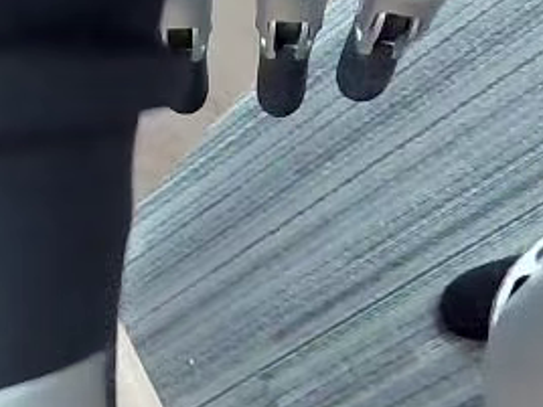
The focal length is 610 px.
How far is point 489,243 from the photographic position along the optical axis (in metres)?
0.589

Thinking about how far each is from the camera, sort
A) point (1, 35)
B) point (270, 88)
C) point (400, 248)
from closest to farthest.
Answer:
point (1, 35), point (270, 88), point (400, 248)

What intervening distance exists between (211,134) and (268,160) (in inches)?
2.87

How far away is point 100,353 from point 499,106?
60.0 centimetres

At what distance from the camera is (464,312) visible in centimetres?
56.9

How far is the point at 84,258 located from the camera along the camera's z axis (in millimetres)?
58

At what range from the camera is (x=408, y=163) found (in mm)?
620

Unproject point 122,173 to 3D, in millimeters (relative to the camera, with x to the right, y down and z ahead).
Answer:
(-15, -3, 61)

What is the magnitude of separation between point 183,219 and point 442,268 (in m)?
0.270

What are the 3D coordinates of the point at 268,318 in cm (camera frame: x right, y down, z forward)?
(-0.4, 12.0, 62.8)

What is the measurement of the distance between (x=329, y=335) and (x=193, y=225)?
7.33 inches

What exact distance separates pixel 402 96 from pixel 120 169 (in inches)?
23.53

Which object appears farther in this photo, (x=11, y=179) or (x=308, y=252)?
(x=308, y=252)

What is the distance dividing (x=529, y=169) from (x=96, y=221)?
23.18 inches

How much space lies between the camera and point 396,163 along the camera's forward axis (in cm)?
62.3

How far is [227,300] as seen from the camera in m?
0.641

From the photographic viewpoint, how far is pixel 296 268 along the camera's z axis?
62.9 cm

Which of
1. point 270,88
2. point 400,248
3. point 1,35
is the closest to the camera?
point 1,35

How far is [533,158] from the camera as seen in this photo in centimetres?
59.3

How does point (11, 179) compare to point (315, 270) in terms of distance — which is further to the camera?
point (315, 270)

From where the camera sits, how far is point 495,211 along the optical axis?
0.593 meters

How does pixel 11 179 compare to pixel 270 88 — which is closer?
pixel 11 179

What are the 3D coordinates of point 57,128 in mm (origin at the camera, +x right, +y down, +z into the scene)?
(-19, -7, 53)
